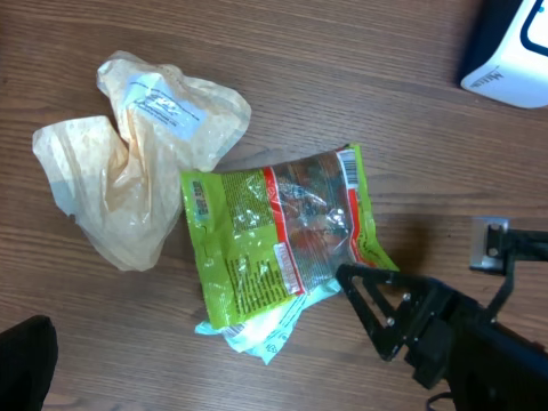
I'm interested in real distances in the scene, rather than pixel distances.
The straight-line distance between the spot at 353,256 and the spot at 542,77 is 23cm.
The depth of the spot at 34,384 is 8cm.
Straight-line distance, the spot at 105,228 to the spot at 117,158: 6cm.
From the look of it, the spot at 117,158 is 29cm from the camera.
When the spot at 105,228 and the spot at 353,256 are compared by camera distance, the farther is the spot at 353,256.
